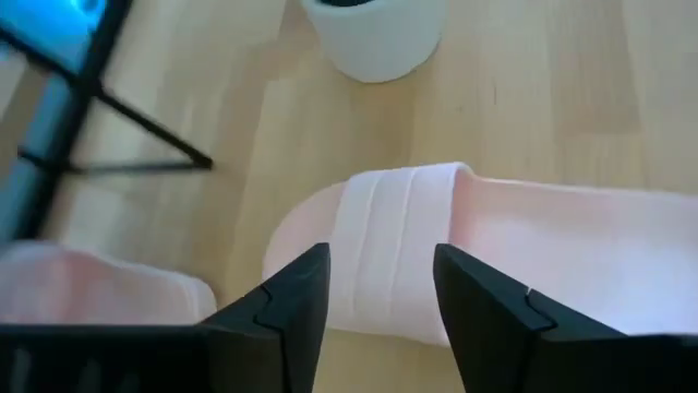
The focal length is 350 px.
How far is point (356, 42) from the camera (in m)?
0.253
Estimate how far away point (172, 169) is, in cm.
32.9
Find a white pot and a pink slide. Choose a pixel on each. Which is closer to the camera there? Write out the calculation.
White pot: at (378, 34), depth: about 24.1 cm
Pink slide: at (597, 246), depth: about 20.7 cm
Depths: 20.7 < 24.1
Closer to the camera: pink slide
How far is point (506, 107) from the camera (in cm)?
25.4
